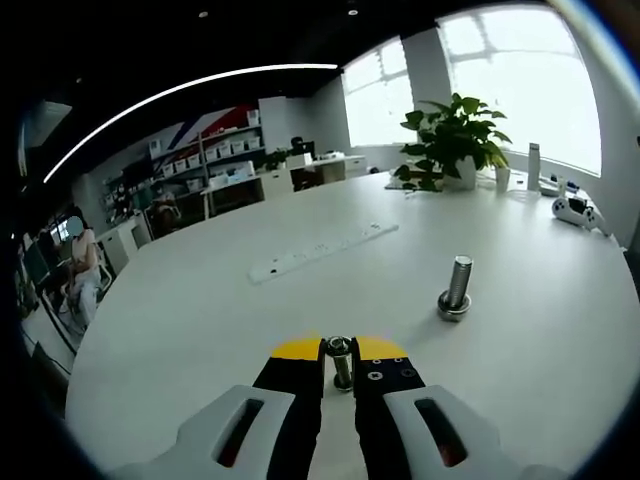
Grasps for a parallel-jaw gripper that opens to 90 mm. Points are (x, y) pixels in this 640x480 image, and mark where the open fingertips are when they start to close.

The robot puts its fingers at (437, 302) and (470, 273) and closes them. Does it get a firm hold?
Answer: Yes

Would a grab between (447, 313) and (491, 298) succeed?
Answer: No

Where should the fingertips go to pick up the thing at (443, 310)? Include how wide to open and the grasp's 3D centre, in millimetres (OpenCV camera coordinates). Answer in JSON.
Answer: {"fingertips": [[442, 287], [473, 288]], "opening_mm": 32, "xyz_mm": [116, 42, 169]}

